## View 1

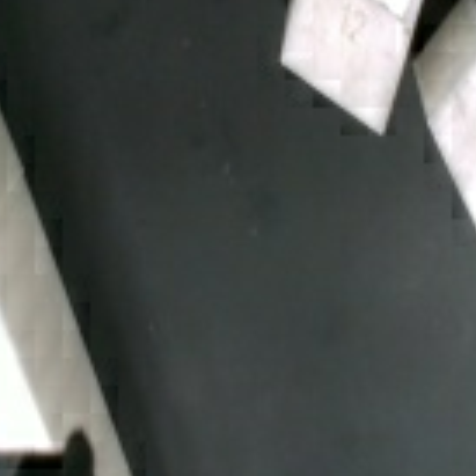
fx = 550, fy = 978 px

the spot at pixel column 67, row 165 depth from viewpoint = 7.6 inches
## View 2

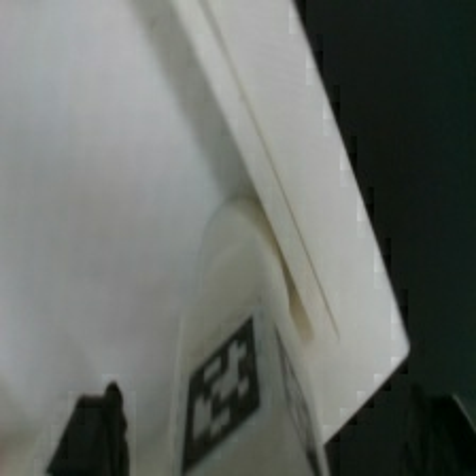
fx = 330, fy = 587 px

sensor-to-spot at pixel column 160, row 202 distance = 5.4 inches
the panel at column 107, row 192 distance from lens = 5.3 inches
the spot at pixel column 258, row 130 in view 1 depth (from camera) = 7.1 inches
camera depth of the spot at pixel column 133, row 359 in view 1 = 8.2 inches
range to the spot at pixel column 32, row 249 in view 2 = 5.4 inches
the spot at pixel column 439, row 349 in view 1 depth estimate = 7.6 inches
